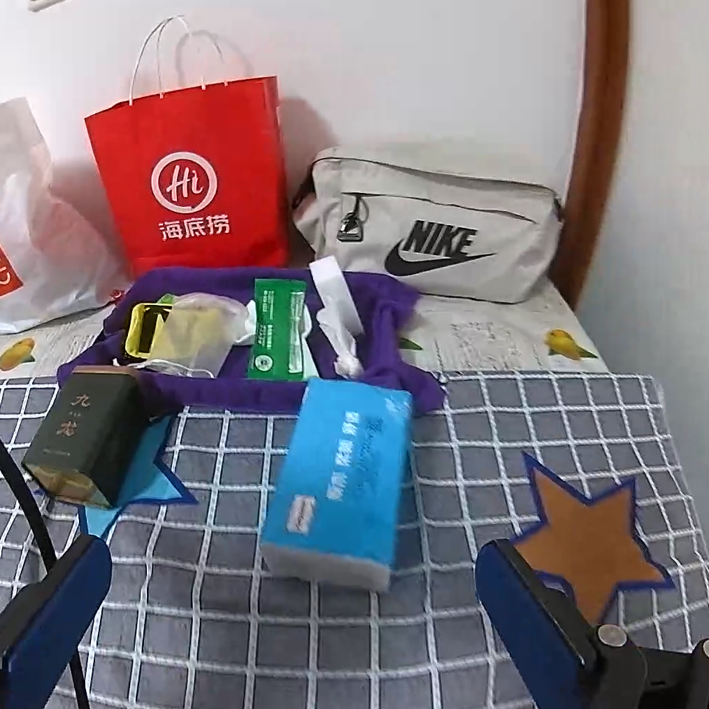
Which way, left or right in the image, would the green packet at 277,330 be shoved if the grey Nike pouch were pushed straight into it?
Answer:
left
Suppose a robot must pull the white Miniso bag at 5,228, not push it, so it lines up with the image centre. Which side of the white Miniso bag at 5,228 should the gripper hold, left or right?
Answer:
right
